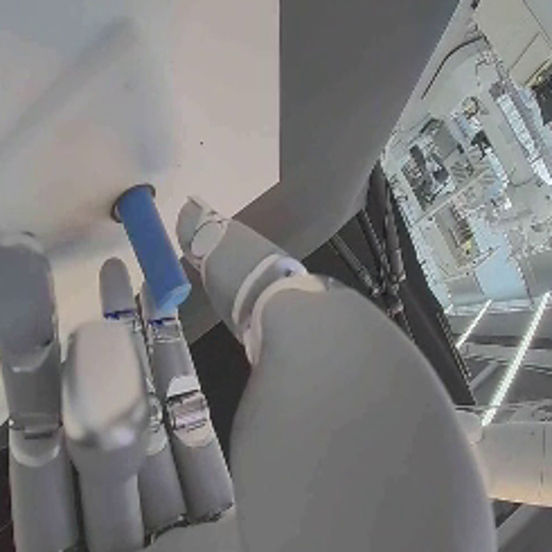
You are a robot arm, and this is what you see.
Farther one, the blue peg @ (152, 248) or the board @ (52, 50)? blue peg
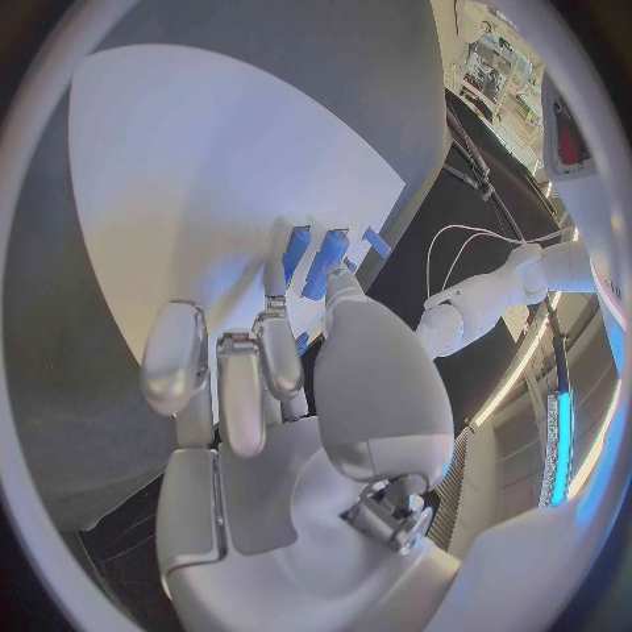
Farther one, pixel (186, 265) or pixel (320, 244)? pixel (320, 244)
